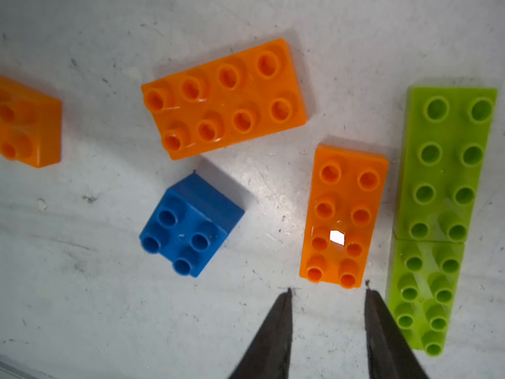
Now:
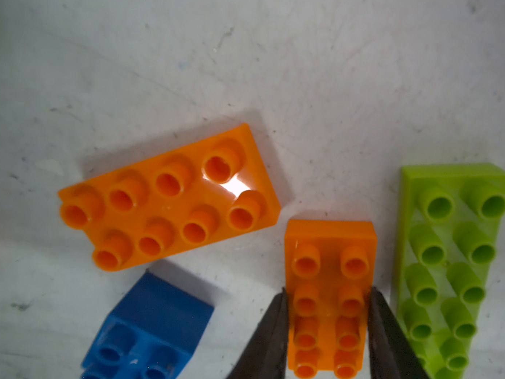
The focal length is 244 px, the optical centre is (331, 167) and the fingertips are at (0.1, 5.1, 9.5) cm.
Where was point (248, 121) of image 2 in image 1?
[288, 40]
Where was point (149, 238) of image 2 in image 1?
[207, 126]
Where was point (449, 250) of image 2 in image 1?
[444, 150]
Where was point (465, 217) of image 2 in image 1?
[458, 121]
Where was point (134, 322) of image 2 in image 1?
[185, 198]
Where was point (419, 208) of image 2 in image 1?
[420, 112]
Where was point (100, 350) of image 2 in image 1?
[161, 213]
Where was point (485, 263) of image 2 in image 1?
[475, 165]
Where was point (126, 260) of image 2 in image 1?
[187, 145]
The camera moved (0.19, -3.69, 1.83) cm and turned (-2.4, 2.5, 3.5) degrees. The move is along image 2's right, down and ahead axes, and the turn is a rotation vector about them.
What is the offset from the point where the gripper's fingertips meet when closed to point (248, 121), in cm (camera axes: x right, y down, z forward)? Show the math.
Match in image 1: (288, 40)
Lens distortion: small, but non-square pixels can throw off triangulation
Depth by eye ≈ 7.8 cm
Right of the camera = (x - centre x) × depth / focal length = (248 - 331) × 7.8 / 244 = -2.7 cm
Down from the camera = (y - centre y) × depth / focal length = (121 - 167) × 7.8 / 244 = -1.5 cm
Offset = (right, down, depth) - fingertips = (-2.7, -1.5, 7.8) - (0.1, 5.1, 9.5) = (-2.8, -6.6, -1.7) cm
Would closing now pinch that exact spot? no
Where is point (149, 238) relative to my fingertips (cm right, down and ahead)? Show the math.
Match in image 1: (207, 126)
Lens distortion: small
Corrected for the turn = (207, 126) rotated by (2.4, -2.5, -3.5) degrees = (190, 123)
Shift in y = 123 - 238 = -115 px
Pixels from centre = 123 - 167 = -44 px
Depth = (focal length × move down - pixels from centre × move ahead) / shift = (244 × (-3.69) - (-44) × 1.83) / (-115) = (-900.36 - (-80.52)) / (-115) = -819.84 / (-115) = 7.1 cm
Right of the camera ≈ -5.3 cm
Down from the camera ≈ 1.9 cm
Offset = (right, down, depth) - fingertips = (-5.3, 1.9, 7.1) - (0.1, 5.1, 9.5) = (-5.4, -3.2, -2.4) cm
Would closing now pinch that exact spot? no
